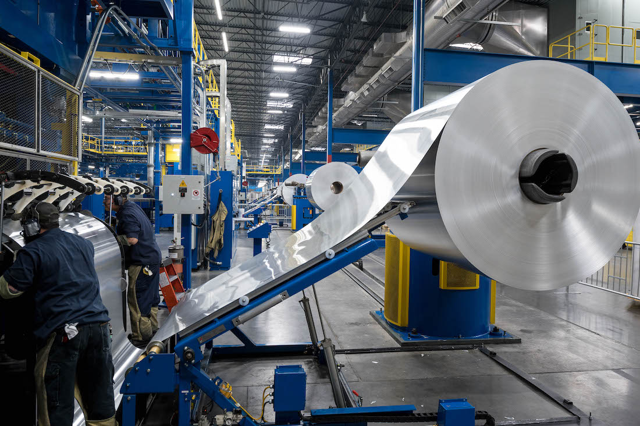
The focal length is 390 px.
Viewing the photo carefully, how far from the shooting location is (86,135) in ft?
58.5

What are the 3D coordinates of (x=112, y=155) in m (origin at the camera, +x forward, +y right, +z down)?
(19.86, -10.62, -2.96)

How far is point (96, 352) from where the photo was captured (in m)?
2.75

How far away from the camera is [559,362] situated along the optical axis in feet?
14.6

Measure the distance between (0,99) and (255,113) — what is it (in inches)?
994

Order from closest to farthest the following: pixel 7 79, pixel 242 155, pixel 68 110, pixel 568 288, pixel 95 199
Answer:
1. pixel 7 79
2. pixel 68 110
3. pixel 95 199
4. pixel 568 288
5. pixel 242 155

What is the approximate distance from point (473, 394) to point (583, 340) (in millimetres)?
2541

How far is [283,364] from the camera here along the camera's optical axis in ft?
13.9

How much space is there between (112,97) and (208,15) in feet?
19.4

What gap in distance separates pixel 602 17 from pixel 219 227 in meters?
10.9

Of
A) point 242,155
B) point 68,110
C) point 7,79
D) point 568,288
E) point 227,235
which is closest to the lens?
point 7,79

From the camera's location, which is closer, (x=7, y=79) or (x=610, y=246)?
(x=610, y=246)

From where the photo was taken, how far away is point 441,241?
220 centimetres

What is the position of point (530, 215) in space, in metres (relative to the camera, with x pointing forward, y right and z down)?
(1.97, 1.06, 0.01)

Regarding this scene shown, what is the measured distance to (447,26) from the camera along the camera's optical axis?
7.85 metres

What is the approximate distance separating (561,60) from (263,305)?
7.19m

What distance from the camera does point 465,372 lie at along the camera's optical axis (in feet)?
13.7

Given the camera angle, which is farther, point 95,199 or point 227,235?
point 227,235

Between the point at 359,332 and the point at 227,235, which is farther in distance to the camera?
the point at 227,235

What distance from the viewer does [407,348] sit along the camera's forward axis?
188 inches

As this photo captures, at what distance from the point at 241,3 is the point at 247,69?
5.61 m

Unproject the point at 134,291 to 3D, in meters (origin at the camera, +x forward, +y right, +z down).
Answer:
(4.89, -2.33, 0.99)

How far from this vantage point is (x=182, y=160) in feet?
20.2
